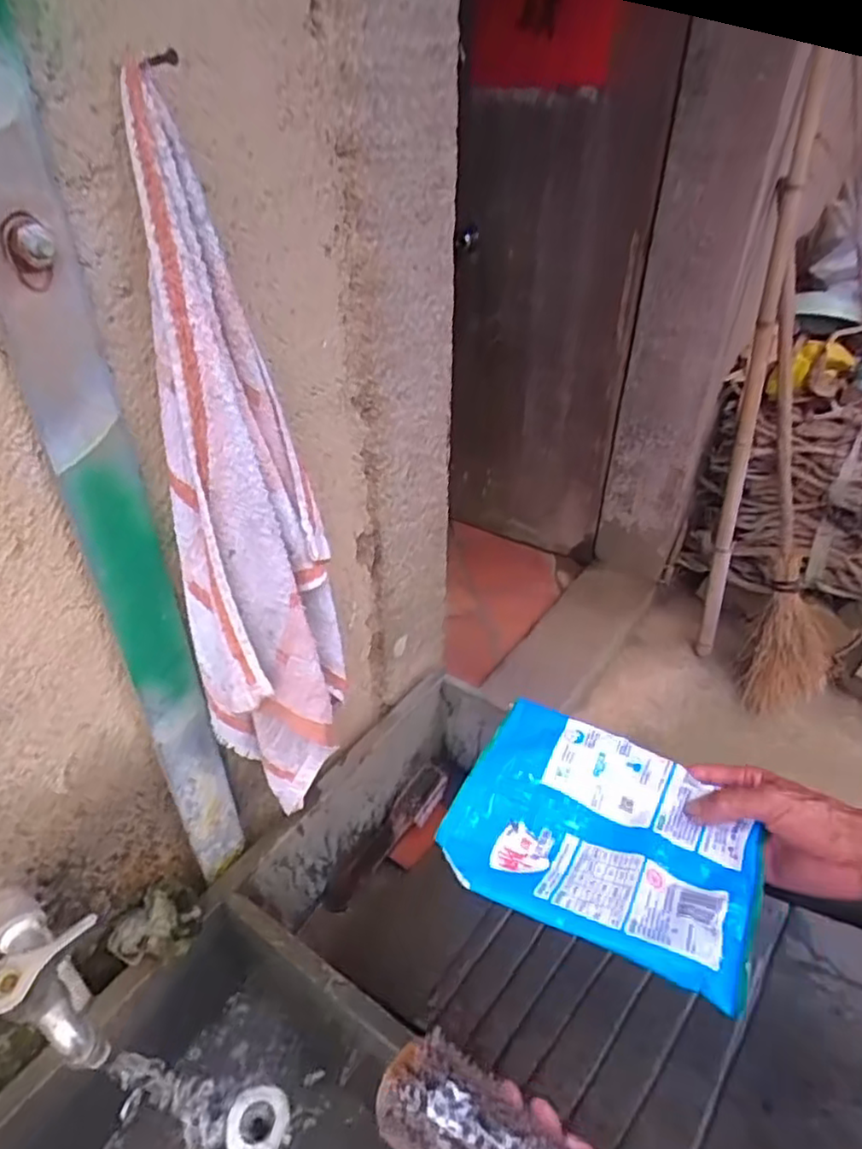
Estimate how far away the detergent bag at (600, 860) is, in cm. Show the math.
Edges: (457, 791), (755, 936)
Physical span ≈ 24.2 cm
Span in pixels = √((755 − 457)² + (936 − 791)²) = 331 px
Focal length ≈ 670 px
Distance from the camera = focal length × physical span ÷ span in pixels = 670 × 24.2 ÷ 331 = 49.0 cm
